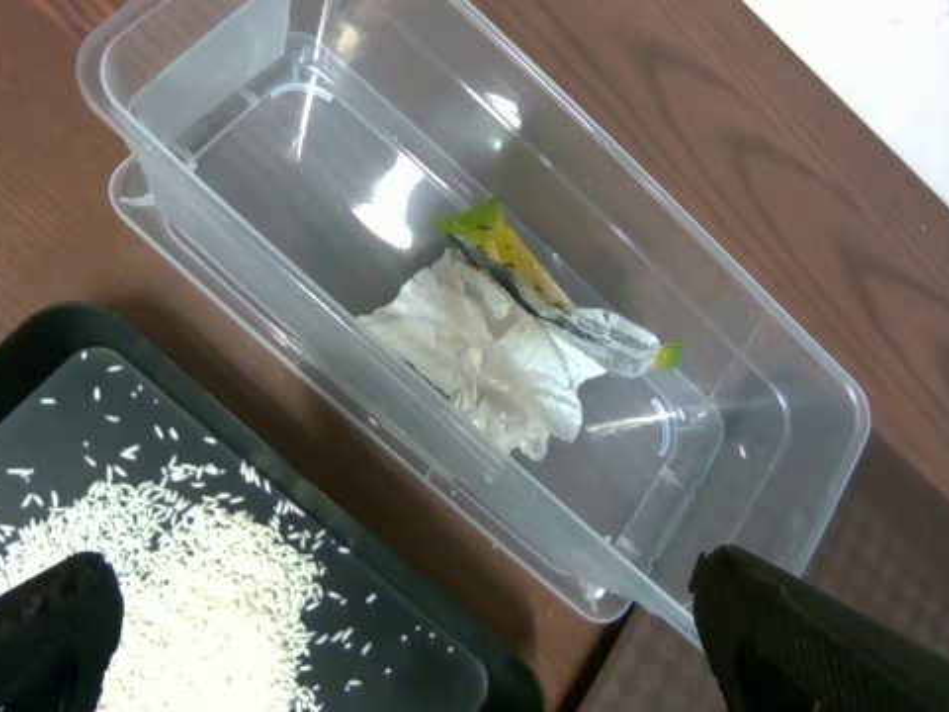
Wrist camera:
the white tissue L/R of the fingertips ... Right
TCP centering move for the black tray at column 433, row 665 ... Right 1.6 cm, down 19.0 cm
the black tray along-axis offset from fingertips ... 13.5 cm
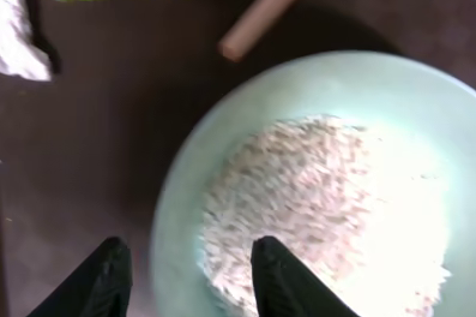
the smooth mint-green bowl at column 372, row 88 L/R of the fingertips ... Right
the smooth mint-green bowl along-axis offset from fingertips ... 5.4 cm
